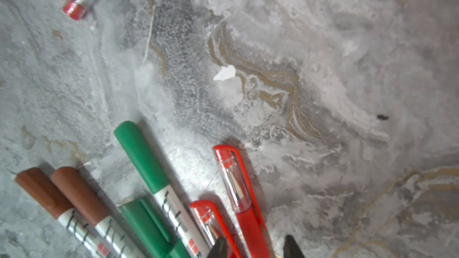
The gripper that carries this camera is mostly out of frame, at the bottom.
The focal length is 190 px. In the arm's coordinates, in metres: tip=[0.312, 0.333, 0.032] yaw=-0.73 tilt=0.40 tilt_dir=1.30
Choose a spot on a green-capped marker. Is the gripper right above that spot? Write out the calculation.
Green-capped marker: at (170, 255)
Spot straight below the gripper: (261, 234)
Error right in the picture: about -0.057 m
Error up in the picture: about -0.019 m
Picture right, in the arm's axes = (cos(yaw), sin(yaw)) = (cos(-0.73), sin(-0.73)) = (0.745, -0.667)
Picture up, in the arm's axes = (-sin(yaw), cos(yaw)) = (0.667, 0.745)
Move = error right * picture right + error up * picture up = -0.057 * (0.745, -0.667) + (-0.019) * (0.667, 0.745) = (-0.055, 0.024) m
New position = tip + move = (0.312, 0.333) + (-0.055, 0.024) = (0.257, 0.357) m
Distance to move = sqrt((-0.055)^2 + 0.024^2) = 0.060 m
Lined up (within 0.02 m)? 0.060 >= 0.02, so no
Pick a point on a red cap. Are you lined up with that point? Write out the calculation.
Red cap: at (73, 9)
Spot straight below the gripper: (261, 234)
Error right in the picture: about -0.108 m
Error up in the picture: about 0.118 m
Picture right, in the arm's axes = (cos(yaw), sin(yaw)) = (cos(-0.73), sin(-0.73)) = (0.745, -0.667)
Picture up, in the arm's axes = (-sin(yaw), cos(yaw)) = (0.667, 0.745)
Move = error right * picture right + error up * picture up = -0.108 * (0.745, -0.667) + 0.118 * (0.667, 0.745) = (-0.002, 0.160) m
New position = tip + move = (0.312, 0.333) + (-0.002, 0.160) = (0.310, 0.493) m
Distance to move = sqrt((-0.002)^2 + 0.160^2) = 0.160 m
Lined up (within 0.02 m)? 0.160 >= 0.02, so no
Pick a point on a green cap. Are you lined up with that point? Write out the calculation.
Green cap: at (128, 135)
Spot straight below the gripper: (261, 234)
Error right in the picture: about -0.077 m
Error up in the picture: about 0.052 m
Picture right, in the arm's axes = (cos(yaw), sin(yaw)) = (cos(-0.73), sin(-0.73)) = (0.745, -0.667)
Picture up, in the arm's axes = (-sin(yaw), cos(yaw)) = (0.667, 0.745)
Move = error right * picture right + error up * picture up = -0.077 * (0.745, -0.667) + 0.052 * (0.667, 0.745) = (-0.023, 0.090) m
New position = tip + move = (0.312, 0.333) + (-0.023, 0.090) = (0.289, 0.423) m
Distance to move = sqrt((-0.023)^2 + 0.090^2) = 0.093 m
Lined up (within 0.02 m)? 0.093 >= 0.02, so no
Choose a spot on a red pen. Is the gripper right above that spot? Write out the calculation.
Red pen: at (234, 172)
Spot straight below the gripper: (261, 234)
Error right in the picture: about -0.015 m
Error up in the picture: about 0.032 m
Picture right, in the arm's axes = (cos(yaw), sin(yaw)) = (cos(-0.73), sin(-0.73)) = (0.745, -0.667)
Picture up, in the arm's axes = (-sin(yaw), cos(yaw)) = (0.667, 0.745)
Move = error right * picture right + error up * picture up = -0.015 * (0.745, -0.667) + 0.032 * (0.667, 0.745) = (0.010, 0.034) m
New position = tip + move = (0.312, 0.333) + (0.010, 0.034) = (0.322, 0.367) m
Distance to move = sqrt(0.010^2 + 0.034^2) = 0.035 m
Lined up (within 0.02 m)? 0.035 >= 0.02, so no
